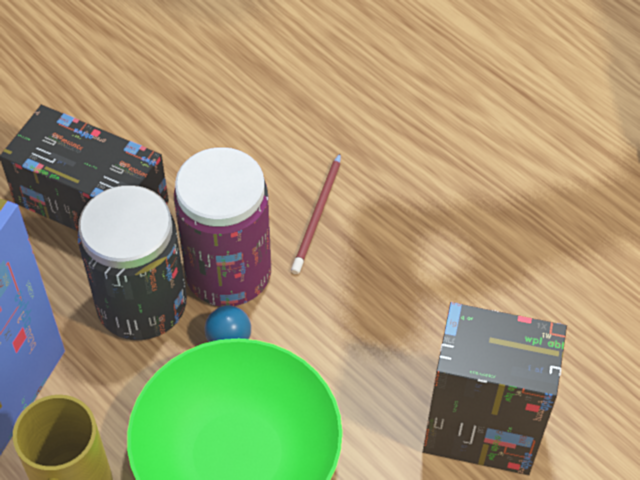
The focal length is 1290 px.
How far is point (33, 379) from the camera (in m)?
1.14
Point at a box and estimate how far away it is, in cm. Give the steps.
Location: (74, 165)
Opposite edges: (64, 225), (104, 130)
Size in the image = √((104 - 64)² + (225 - 130)²) = 103 px
Real size ≈ 10.3 cm
Depth = focal length × real size / size in the image = 1290 × 10.3 / 103 = 129.0 cm
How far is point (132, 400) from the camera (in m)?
1.16
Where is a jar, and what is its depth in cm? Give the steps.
Location: (223, 226)
Opposite edges: (178, 229), (269, 224)
Size in the image = √((269 - 178)² + (229 - 224)²) = 91 px
Real size ≈ 8.0 cm
Depth = focal length × real size / size in the image = 1290 × 8.0 / 91 = 113.4 cm
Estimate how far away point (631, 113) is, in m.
1.35
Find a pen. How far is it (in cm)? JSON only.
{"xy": [316, 216], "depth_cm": 126.2}
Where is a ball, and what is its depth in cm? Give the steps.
Location: (227, 324)
Opposite edges: (205, 325), (249, 320)
Size in the image = √((249 - 205)² + (325 - 320)²) = 44 px
Real size ≈ 4.0 cm
Depth = focal length × real size / size in the image = 1290 × 4.0 / 44 = 117.3 cm
